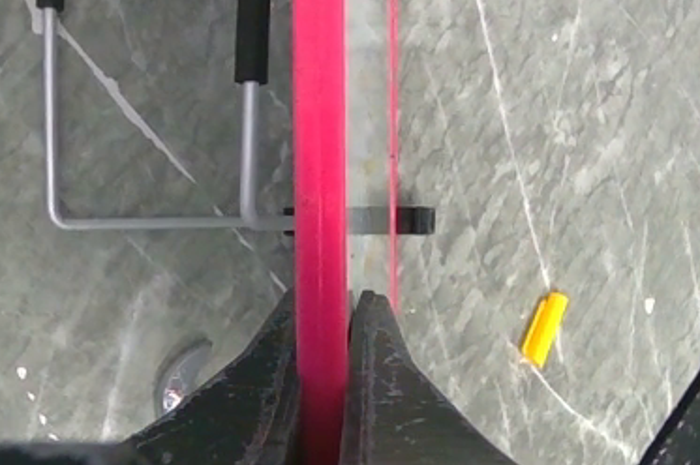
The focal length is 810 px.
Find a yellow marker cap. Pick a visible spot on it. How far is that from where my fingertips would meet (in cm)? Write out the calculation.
Where the fingertips would meet: at (340, 310), depth ≈ 14.9 cm
Yellow marker cap: at (548, 312), depth ≈ 45.6 cm
Forward = object depth - fingertip depth = 45.6 - 14.9 = 30.7 cm
Right of the fingertips ≈ 10.5 cm
Down from the fingertips ≈ 3.7 cm
Distance = sqrt(forward^2 + right^2 + down^2) = sqrt(30.7^2 + 10.5^2 + 3.7^2) = 32.7 cm
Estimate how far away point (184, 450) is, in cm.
7.7
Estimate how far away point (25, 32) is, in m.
0.30
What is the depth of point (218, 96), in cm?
34.8
